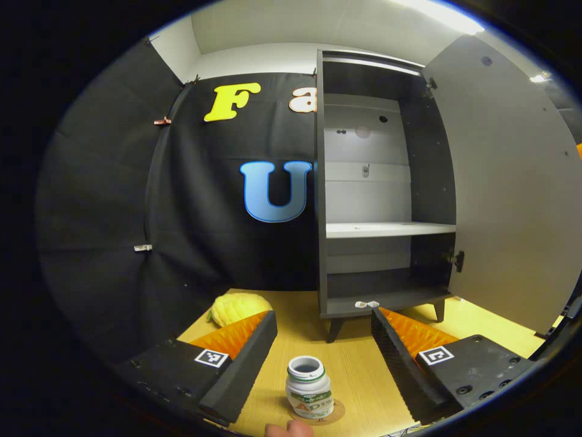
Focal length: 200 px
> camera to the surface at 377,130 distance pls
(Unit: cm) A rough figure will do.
63
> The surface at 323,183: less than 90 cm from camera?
Yes
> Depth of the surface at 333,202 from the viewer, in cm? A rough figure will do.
66
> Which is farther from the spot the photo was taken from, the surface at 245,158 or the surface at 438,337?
surface at 245,158
